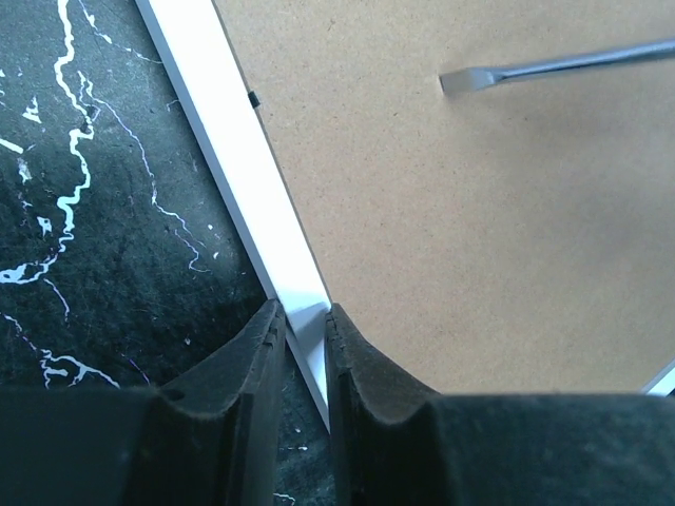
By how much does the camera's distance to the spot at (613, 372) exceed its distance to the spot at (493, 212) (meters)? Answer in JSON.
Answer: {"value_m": 0.066}
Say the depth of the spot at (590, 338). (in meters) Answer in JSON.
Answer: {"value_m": 0.239}
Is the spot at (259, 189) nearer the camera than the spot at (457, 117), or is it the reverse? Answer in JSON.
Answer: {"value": "spot at (259, 189)"}
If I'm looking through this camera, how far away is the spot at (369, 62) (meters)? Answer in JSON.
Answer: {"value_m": 0.150}
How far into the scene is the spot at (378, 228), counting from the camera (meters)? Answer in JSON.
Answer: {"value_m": 0.164}
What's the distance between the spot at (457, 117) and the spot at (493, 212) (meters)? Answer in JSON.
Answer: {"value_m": 0.043}
